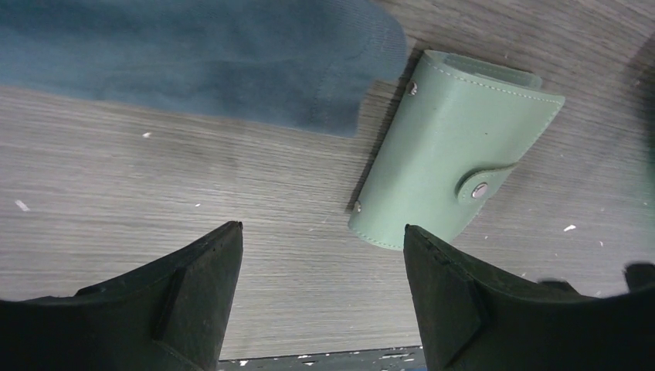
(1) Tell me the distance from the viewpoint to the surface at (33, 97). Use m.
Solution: around 0.125 metres
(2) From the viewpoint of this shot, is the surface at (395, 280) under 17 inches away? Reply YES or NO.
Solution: YES
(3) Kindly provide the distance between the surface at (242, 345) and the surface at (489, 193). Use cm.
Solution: around 23.0 centimetres
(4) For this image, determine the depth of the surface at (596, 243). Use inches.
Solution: around 12.1 inches
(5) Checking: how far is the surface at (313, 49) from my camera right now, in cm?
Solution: around 11.3 centimetres
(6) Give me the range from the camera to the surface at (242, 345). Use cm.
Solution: around 28.1 centimetres
